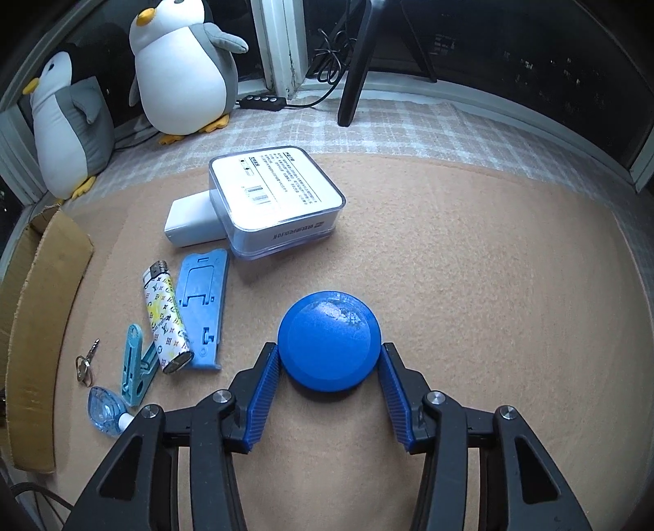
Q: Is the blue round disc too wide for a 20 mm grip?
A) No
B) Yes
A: B
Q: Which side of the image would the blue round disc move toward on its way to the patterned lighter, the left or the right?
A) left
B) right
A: A
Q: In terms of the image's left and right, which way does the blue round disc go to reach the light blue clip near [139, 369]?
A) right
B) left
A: B
